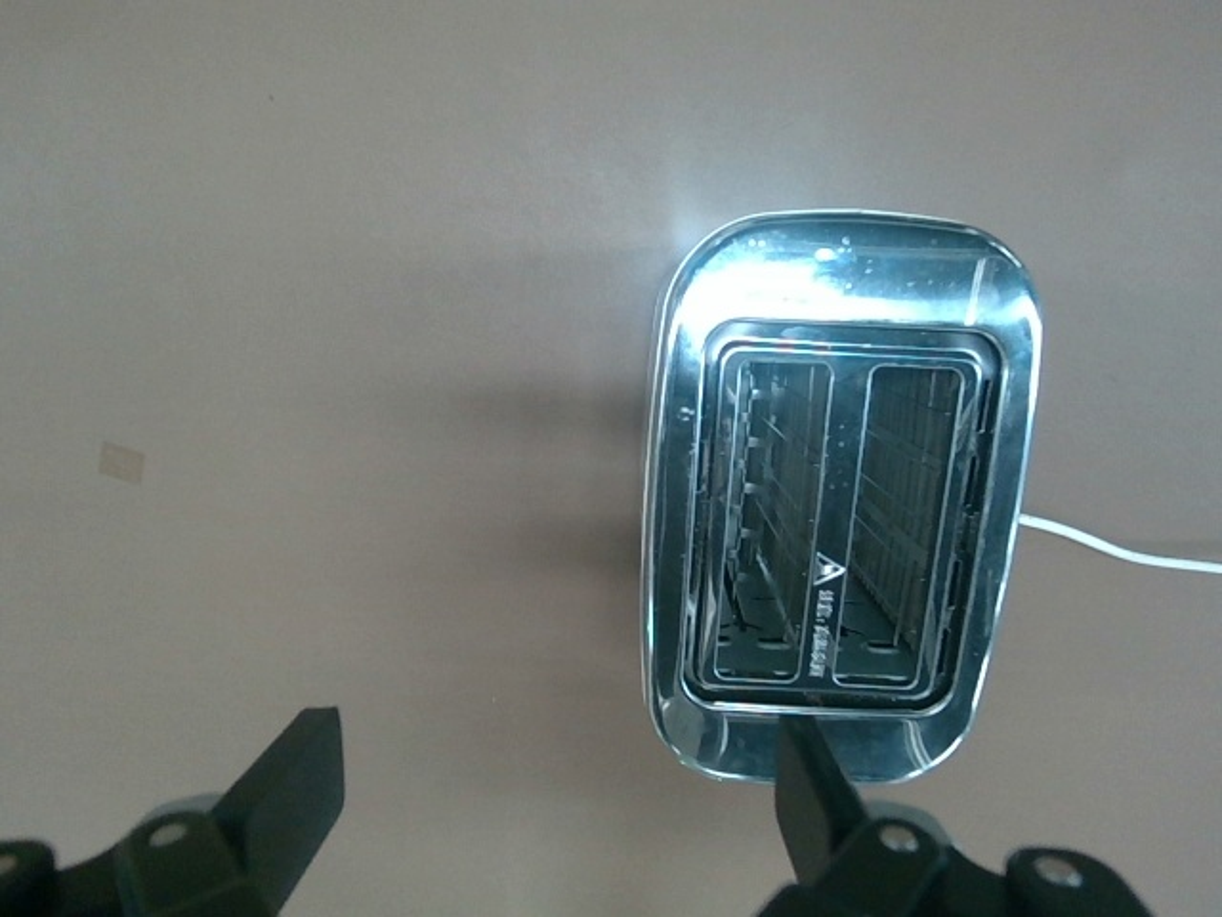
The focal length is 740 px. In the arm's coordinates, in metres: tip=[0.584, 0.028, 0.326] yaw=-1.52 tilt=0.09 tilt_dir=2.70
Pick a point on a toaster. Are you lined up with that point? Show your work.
Toaster: at (842, 518)
Going straight down, the gripper lands at: (614, 456)
Offset right in the picture ≈ 0.100 m
Offset up in the picture ≈ 0.007 m, ignoring height (the point only appears below the landing spot because of the viewpoint)
Picture right, in the arm's axes = (cos(yaw), sin(yaw)) = (cos(-1.52), sin(-1.52)) = (0.051, -0.999)
Picture up, in the arm's axes = (-sin(yaw), cos(yaw)) = (0.999, 0.051)
Move = offset right × picture right + offset up × picture up = 0.100 × (0.051, -0.999) + 0.007 × (0.999, 0.051) = (0.012, -0.100) m
Goal = tip + move = (0.584, 0.028) + (0.012, -0.100) = (0.596, -0.072) m
Length of the move = √(0.012² + (-0.100)²) = 0.101 m
Lined up (within 0.02 m)? 0.101 ≥ 0.02, so no
